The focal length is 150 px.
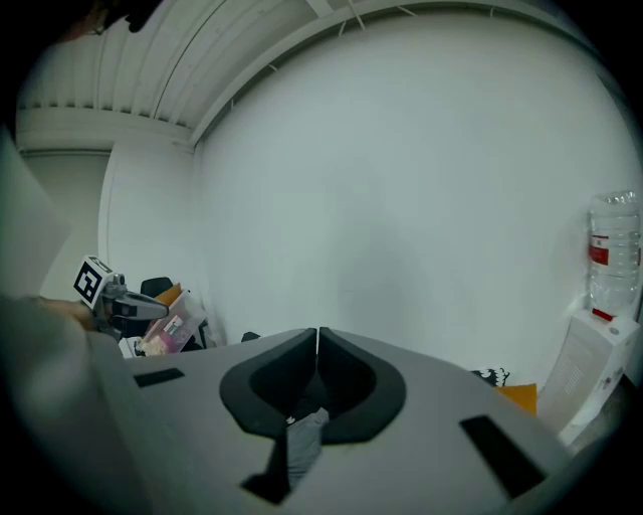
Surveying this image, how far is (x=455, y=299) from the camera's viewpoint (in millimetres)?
434

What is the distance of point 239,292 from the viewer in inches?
42.06

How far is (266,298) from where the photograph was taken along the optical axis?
2.986ft

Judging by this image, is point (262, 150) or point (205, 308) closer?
point (262, 150)

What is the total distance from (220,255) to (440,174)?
1.54 meters

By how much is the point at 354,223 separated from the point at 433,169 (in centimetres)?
37.1

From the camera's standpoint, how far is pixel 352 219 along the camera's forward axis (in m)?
0.61

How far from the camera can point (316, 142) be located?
0.65 m

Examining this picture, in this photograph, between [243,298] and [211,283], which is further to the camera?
[211,283]

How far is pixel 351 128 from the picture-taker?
1.843 feet

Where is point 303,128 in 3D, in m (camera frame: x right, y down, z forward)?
(-0.100, -0.693, 0.680)

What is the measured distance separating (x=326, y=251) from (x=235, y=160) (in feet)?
3.54

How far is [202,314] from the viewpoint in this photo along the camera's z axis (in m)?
1.10

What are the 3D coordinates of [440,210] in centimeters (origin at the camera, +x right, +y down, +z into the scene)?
(41.6, -15.8, 44.2)

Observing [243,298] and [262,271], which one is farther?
[243,298]

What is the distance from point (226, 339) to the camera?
4.305ft

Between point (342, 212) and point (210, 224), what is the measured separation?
1315 millimetres

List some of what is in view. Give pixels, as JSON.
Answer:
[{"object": "water bottle", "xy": [605, 251]}]
